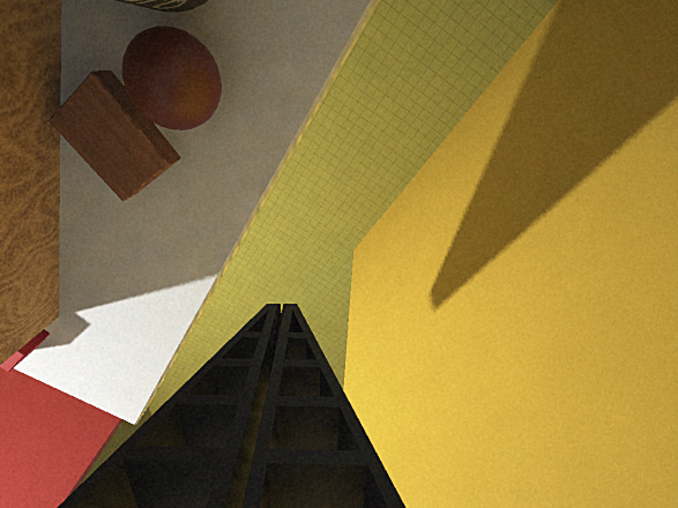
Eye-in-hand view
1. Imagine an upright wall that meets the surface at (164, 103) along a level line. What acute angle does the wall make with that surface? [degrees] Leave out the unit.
67
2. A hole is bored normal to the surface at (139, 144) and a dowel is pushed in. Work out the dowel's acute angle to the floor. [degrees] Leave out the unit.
90
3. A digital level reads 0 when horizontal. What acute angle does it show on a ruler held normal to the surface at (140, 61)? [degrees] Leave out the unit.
66
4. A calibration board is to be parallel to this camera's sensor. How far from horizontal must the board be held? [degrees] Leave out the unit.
30
